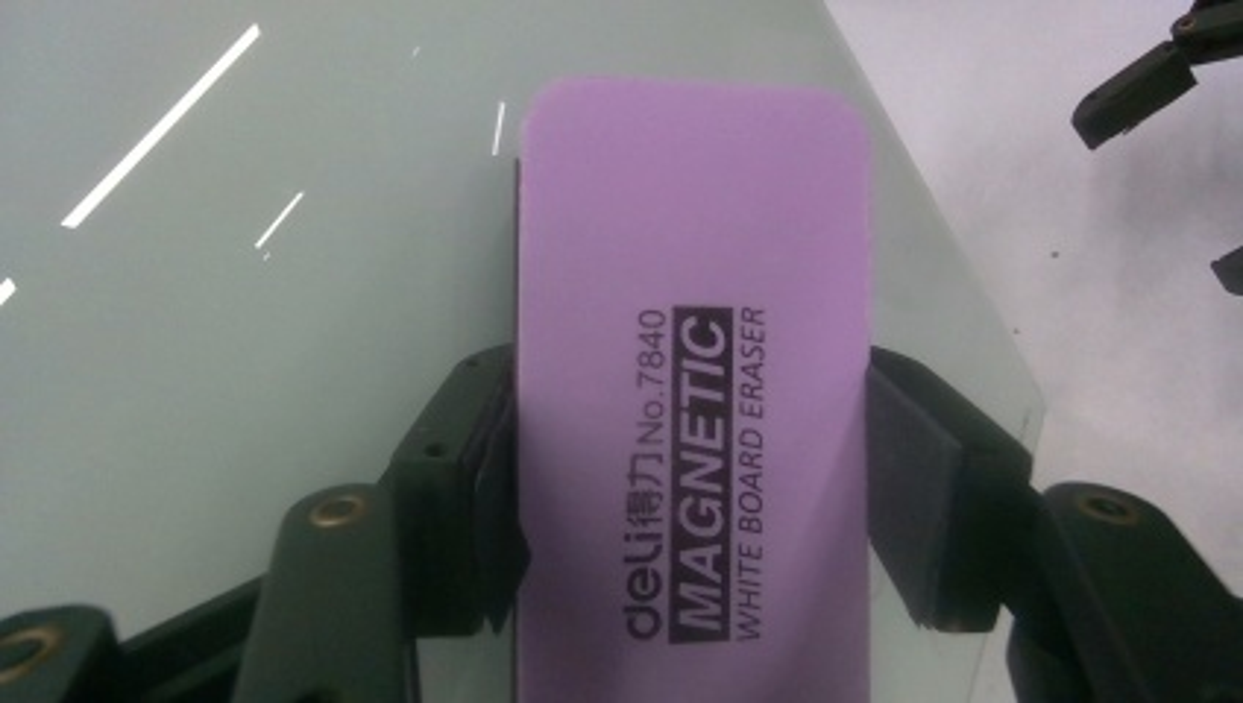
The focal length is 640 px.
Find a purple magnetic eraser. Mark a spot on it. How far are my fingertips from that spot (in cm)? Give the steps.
Where the fingertips would meet: pixel (676, 394), depth ~ 11.4 cm
Purple magnetic eraser: pixel (693, 221), depth ~ 8.5 cm
Forward = object depth - fingertip depth = 8.5 - 11.4 = -2.9 cm
Right of the fingertips ~ 0.0 cm
Down from the fingertips ~ -2.5 cm
Distance = sqrt(forward**2 + right**2 + down**2) = sqrt((-2.9)**2 + 0.0**2 + (-2.5)**2) = 3.8 cm
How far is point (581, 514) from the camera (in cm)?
8.2
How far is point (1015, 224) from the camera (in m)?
0.31
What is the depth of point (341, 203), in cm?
11.4
